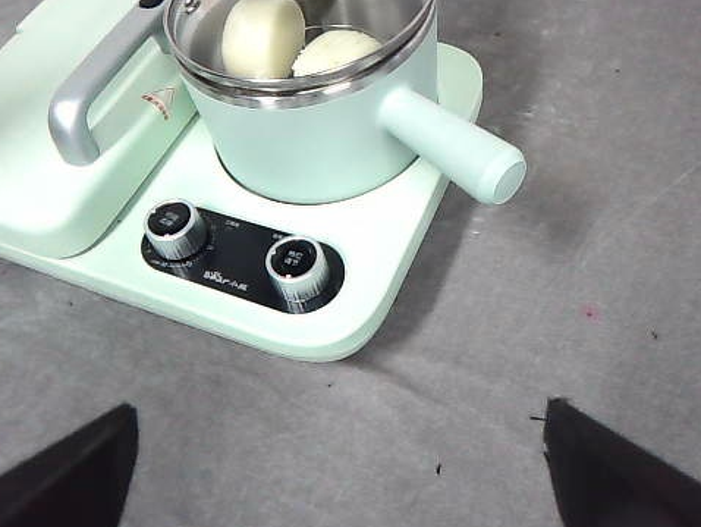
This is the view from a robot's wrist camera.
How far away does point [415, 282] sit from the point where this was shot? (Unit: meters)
0.430
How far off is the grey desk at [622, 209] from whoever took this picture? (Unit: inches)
17.3
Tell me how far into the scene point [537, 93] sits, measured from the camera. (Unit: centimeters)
51.0
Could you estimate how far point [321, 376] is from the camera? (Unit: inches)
15.8
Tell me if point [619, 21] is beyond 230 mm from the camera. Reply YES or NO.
YES
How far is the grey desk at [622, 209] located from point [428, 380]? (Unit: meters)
0.176
